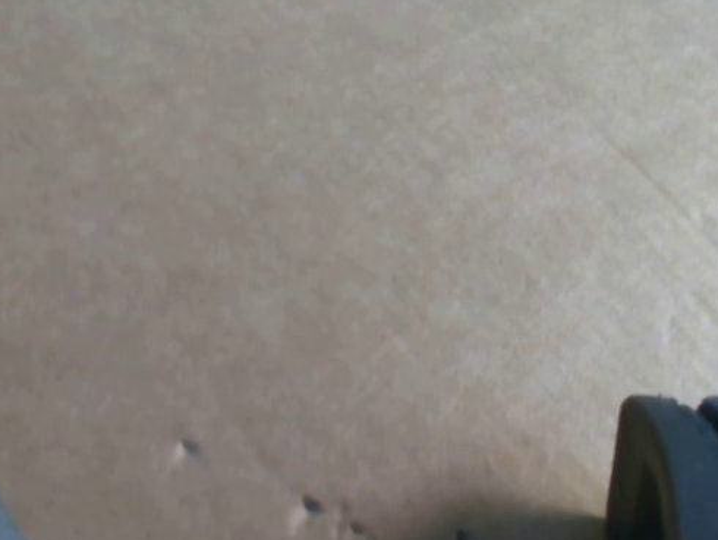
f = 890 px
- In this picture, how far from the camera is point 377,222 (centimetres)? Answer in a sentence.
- The z-distance from the camera to point 377,222 is 13.3 centimetres.
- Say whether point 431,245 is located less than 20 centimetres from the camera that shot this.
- Yes
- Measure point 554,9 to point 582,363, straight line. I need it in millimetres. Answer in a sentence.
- Point 554,9 and point 582,363 are 74 millimetres apart.
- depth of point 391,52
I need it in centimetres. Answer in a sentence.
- From the lens, point 391,52 is about 15.2 centimetres away.
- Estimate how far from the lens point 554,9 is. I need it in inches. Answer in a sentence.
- Point 554,9 sits 6.6 inches from the camera.
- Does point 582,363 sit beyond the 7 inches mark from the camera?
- No
